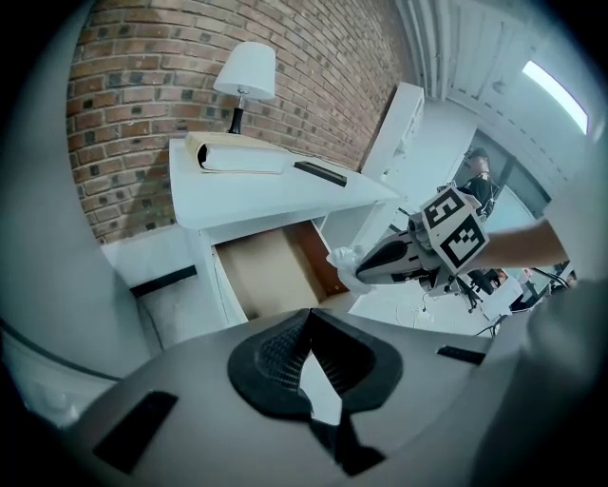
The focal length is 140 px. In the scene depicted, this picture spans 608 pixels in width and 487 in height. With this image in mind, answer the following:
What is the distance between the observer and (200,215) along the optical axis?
4.16 inches

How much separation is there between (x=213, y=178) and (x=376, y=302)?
1.235 meters

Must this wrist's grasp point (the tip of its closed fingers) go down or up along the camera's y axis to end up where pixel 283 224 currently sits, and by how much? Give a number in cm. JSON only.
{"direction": "up", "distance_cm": 9.0}

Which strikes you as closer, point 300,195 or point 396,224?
point 300,195

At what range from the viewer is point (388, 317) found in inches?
37.42

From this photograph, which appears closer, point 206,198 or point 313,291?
point 206,198

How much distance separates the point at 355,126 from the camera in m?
1.047

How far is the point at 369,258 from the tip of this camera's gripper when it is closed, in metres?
0.166

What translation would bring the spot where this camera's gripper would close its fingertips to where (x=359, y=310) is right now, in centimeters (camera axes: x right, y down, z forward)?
(37.1, 42.6, 81.8)

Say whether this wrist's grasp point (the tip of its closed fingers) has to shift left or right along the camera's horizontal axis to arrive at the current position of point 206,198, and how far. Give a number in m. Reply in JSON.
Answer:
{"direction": "left", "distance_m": 0.109}

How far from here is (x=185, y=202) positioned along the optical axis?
111 millimetres

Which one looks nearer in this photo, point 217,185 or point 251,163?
point 217,185

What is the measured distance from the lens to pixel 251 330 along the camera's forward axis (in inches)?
2.70

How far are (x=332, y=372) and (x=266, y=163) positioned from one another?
0.936 ft

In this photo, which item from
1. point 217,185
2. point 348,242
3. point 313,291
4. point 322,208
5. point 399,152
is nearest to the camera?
point 217,185

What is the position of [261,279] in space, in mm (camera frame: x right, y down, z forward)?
(-116, 95, 362)

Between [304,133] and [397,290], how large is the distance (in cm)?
151.2

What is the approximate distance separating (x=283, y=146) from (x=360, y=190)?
586 millimetres

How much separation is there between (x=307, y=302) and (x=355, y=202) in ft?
1.020

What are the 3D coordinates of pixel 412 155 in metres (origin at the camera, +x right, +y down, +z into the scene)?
(1.765, -1.448, 1.836)

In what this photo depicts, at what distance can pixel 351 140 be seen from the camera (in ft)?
3.693

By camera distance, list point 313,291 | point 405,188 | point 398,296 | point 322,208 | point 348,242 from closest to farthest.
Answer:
point 322,208 → point 313,291 → point 348,242 → point 398,296 → point 405,188

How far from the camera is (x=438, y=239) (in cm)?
12.6

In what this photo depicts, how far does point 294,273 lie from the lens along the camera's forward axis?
1.417 feet

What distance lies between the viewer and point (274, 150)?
224mm

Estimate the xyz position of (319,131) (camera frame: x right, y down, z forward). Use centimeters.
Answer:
(9.4, -76.1, 83.8)

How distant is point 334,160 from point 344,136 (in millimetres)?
221
